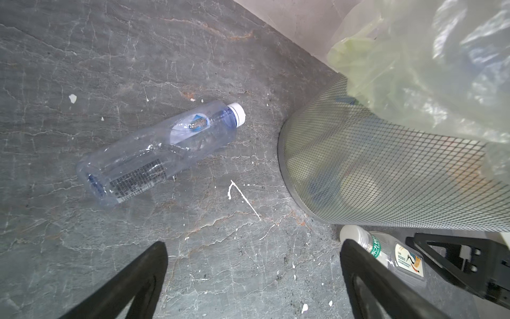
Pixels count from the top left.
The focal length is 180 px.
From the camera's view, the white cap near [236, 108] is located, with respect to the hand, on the left.
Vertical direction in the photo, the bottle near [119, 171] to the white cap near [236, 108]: up.
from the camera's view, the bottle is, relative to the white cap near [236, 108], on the left.
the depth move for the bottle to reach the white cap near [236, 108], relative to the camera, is farther
